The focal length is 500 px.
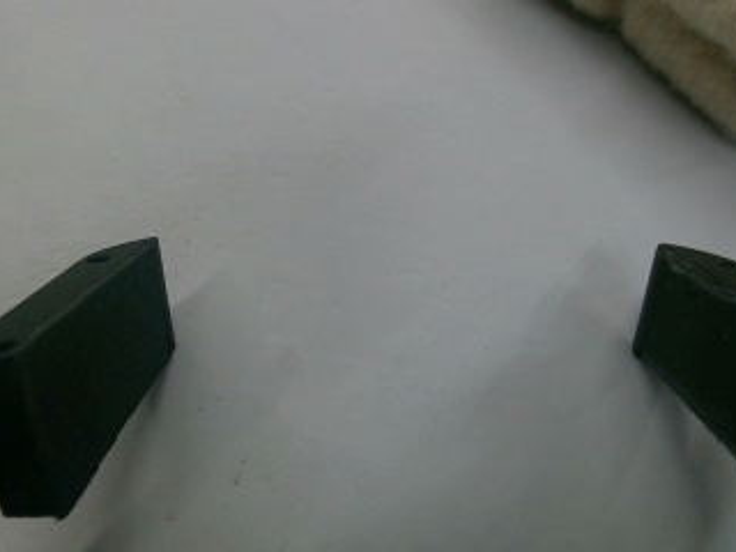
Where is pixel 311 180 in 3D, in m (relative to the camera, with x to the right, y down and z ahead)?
(-0.013, -0.022, 0.116)

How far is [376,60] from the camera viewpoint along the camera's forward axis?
136 mm

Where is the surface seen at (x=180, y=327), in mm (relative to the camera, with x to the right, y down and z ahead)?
(-37, 10, 99)

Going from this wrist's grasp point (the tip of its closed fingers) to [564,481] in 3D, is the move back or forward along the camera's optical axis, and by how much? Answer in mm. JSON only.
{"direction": "back", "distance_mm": 24}

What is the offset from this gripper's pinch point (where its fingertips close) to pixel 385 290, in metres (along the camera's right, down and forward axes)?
(-0.007, 0.001, -0.008)

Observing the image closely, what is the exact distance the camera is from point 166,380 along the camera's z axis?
9.4 cm

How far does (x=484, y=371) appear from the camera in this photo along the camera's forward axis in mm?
96

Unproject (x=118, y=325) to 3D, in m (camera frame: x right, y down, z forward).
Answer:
(-0.036, 0.007, 0.073)

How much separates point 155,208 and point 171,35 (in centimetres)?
5.8

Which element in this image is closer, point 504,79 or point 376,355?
point 376,355

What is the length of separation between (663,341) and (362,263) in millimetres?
58

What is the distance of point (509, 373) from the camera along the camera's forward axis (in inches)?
3.78

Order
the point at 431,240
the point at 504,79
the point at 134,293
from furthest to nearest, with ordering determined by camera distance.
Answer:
the point at 504,79 → the point at 431,240 → the point at 134,293

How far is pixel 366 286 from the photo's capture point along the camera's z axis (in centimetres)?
10.4

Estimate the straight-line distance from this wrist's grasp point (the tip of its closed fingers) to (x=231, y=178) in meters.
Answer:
0.050

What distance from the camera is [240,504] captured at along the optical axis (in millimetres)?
84

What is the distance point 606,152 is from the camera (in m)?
0.123

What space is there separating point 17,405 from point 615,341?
3.90 inches

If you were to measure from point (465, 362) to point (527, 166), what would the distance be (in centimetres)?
5.3

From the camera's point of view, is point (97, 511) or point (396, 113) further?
point (396, 113)

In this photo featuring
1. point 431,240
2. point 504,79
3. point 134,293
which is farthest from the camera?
point 504,79

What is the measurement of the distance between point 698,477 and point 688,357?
0.028m

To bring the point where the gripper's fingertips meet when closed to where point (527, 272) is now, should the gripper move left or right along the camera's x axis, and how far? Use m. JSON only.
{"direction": "right", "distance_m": 0.023}

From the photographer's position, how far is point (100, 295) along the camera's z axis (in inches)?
2.72

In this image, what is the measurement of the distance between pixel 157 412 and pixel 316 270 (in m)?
0.041

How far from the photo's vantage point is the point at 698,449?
0.090m
